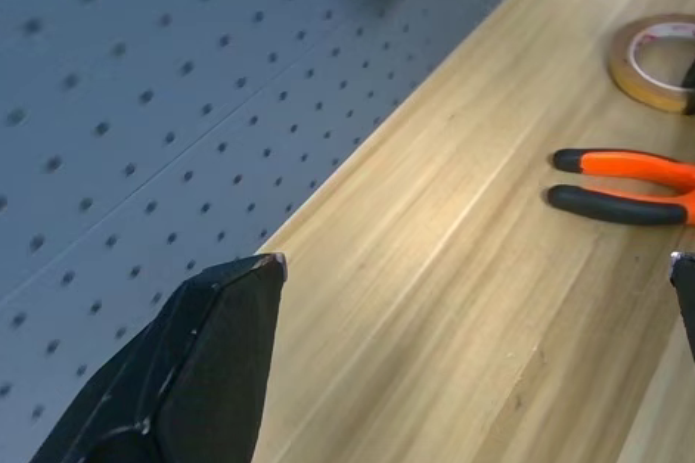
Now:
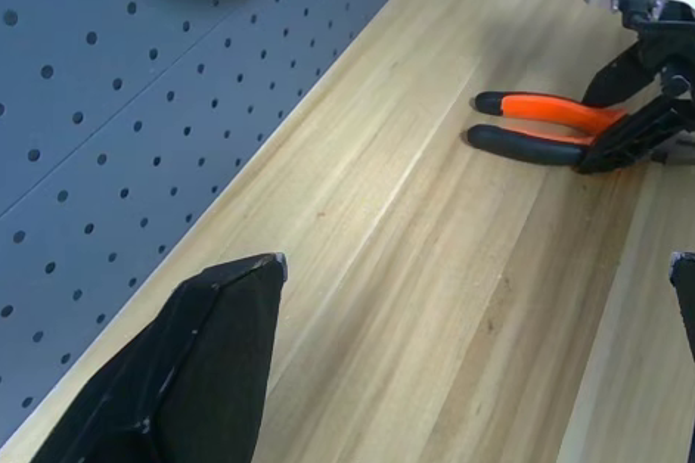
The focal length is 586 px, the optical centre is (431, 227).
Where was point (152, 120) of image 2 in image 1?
[203, 170]
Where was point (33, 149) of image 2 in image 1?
[85, 198]
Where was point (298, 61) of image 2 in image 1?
[355, 111]
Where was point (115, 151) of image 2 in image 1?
[165, 199]
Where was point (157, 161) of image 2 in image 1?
[205, 208]
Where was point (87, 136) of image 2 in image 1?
[138, 186]
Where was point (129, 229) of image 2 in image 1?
[174, 271]
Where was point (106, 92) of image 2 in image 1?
[158, 145]
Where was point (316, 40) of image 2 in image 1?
[375, 91]
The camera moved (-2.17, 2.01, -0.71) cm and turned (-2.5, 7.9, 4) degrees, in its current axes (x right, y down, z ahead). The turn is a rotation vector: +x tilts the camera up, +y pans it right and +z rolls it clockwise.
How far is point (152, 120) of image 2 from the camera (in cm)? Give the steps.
In image 1: (203, 170)
Lens distortion: small
Without the rotation = (203, 170) rotated by (2.5, -7.9, -4) degrees = (98, 159)
Disparity in x = 98 - 152 = -54 px
Pixels from centre = 98 - 431 = -333 px
Depth = (focal length * move right - pixels from centre * move ahead) / disparity = (586 * (-2.17) - (-333) * (-0.71)) / (-54) = (-1271.62 - 236.43) / (-54) = -1508.05 / (-54) = 27.9 cm
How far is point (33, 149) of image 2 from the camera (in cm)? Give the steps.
In image 1: (85, 198)
Lens distortion: small
Without the rotation = (85, 198) rotated by (2.5, -7.9, -4) degrees = (-38, 198)
Disparity in x = -38 - 33 = -71 px
Pixels from centre = -38 - 431 = -469 px
Depth = (focal length * move right - pixels from centre * move ahead) / disparity = (586 * (-2.17) - (-469) * (-0.71)) / (-71) = (-1271.62 - 332.99) / (-71) = -1604.61 / (-71) = 22.6 cm
